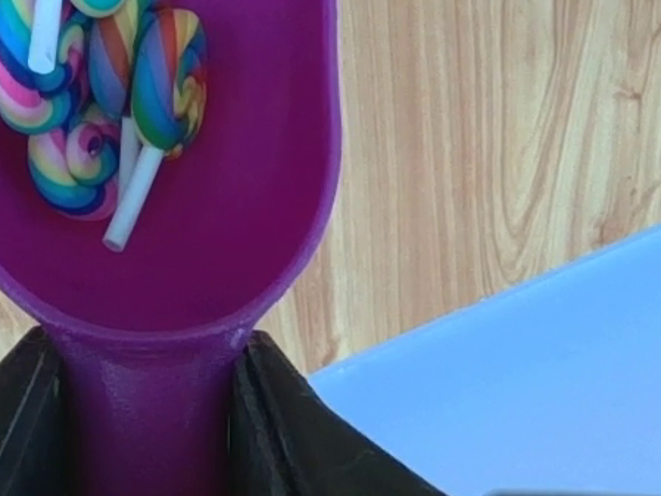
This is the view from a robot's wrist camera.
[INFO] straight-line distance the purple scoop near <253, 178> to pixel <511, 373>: 19.6 inches.
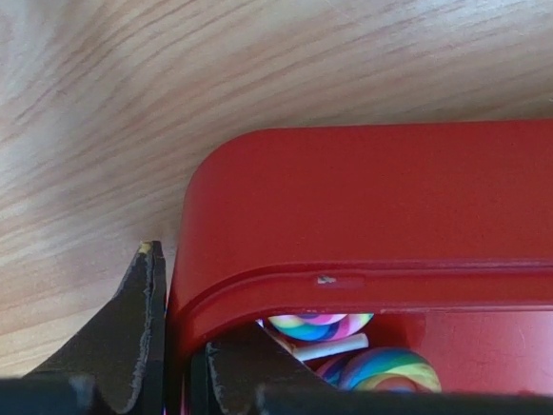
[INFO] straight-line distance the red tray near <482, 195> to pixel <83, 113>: 3.3 inches.
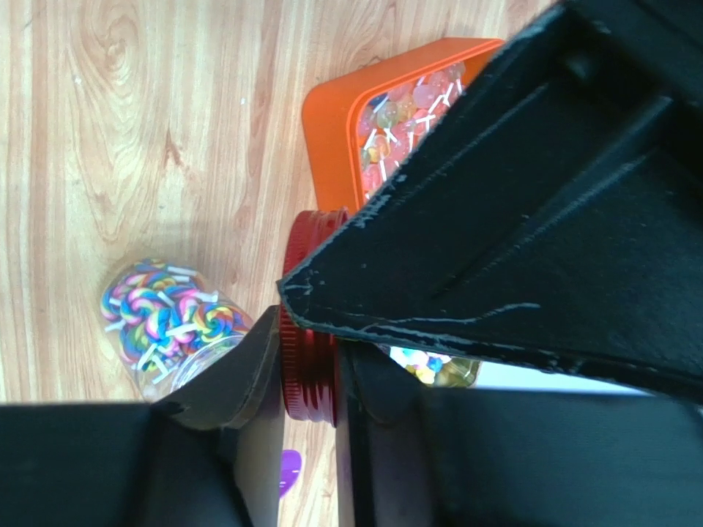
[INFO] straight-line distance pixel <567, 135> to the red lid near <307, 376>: 3.1 inches.
